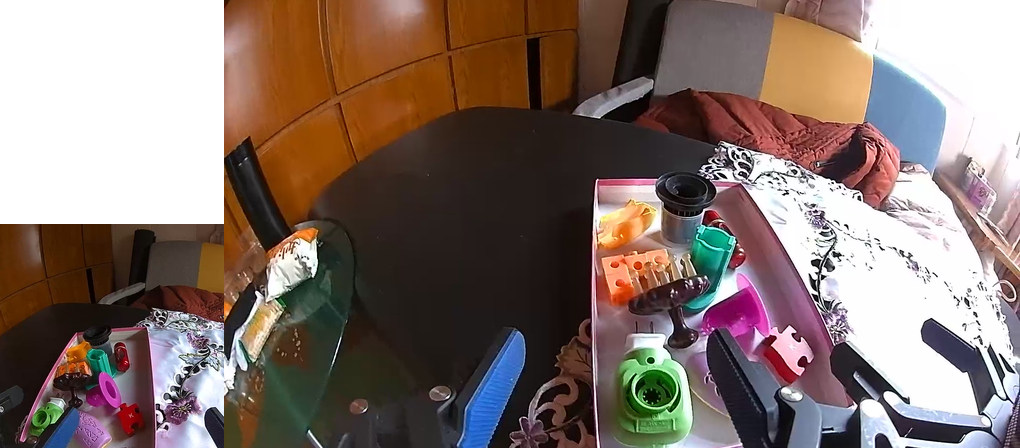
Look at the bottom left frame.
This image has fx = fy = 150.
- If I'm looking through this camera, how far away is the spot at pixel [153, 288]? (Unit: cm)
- About 102.4 cm
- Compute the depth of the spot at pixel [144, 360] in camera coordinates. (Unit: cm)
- About 29.1 cm
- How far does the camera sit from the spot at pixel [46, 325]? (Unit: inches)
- About 23.2 in
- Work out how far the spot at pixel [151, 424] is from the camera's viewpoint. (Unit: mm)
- About 172 mm
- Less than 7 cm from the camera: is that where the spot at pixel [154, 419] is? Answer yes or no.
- No
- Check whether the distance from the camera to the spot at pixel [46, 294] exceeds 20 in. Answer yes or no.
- Yes
